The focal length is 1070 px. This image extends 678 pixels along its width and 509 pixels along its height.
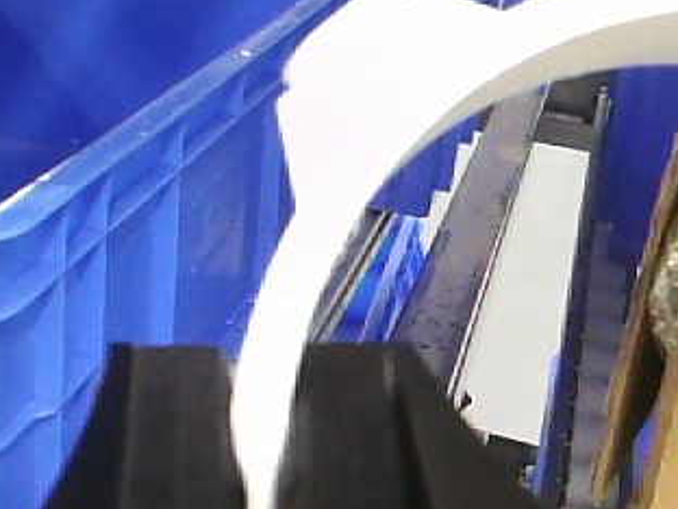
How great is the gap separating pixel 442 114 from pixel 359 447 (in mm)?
34

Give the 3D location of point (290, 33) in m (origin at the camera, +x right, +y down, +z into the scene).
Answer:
(-0.024, -0.107, 0.518)

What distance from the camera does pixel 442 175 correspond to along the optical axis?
0.755 meters

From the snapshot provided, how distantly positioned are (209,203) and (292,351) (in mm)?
391

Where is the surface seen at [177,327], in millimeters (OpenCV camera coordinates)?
(-73, 33, 488)

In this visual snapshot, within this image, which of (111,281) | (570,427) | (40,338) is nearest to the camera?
(40,338)

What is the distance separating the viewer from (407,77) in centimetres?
11.4

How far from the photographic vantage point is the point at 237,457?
9.7 cm

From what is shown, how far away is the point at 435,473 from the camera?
0.092m

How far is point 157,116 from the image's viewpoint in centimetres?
39.0

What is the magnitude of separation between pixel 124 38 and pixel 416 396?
62.2 cm

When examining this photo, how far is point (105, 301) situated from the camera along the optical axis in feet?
1.262

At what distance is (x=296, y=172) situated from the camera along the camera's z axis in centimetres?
11.9

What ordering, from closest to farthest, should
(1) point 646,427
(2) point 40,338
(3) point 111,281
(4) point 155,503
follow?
1. (4) point 155,503
2. (2) point 40,338
3. (3) point 111,281
4. (1) point 646,427

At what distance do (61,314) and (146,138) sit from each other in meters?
0.069

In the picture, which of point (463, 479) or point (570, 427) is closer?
point (463, 479)

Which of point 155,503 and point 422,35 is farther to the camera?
point 422,35

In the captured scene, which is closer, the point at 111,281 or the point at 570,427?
the point at 111,281

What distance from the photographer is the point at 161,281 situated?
0.445 meters

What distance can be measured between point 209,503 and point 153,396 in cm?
1.7

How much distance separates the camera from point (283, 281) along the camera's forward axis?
0.354 feet

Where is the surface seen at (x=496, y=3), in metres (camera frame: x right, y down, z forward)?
(0.103, -0.164, 0.702)
